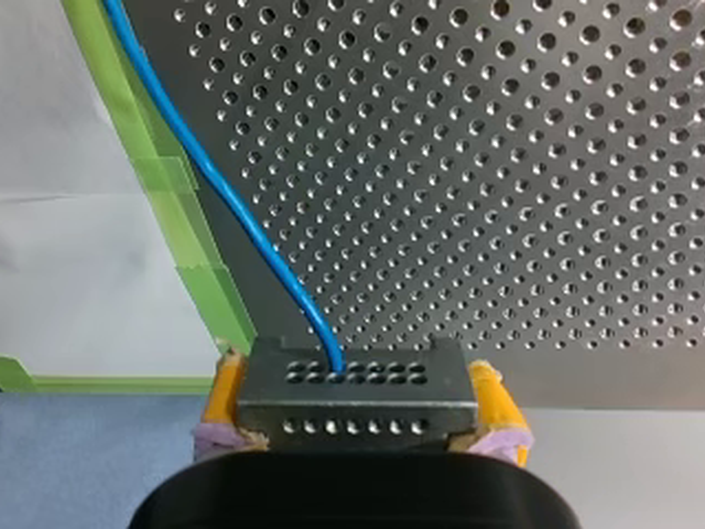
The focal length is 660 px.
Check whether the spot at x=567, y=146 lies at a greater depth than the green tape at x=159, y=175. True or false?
False

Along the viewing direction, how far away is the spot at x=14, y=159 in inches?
Roughly 19.4 inches

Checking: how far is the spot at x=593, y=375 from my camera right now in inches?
Roughly 18.4 inches

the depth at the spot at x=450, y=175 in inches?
Roughly 15.5 inches

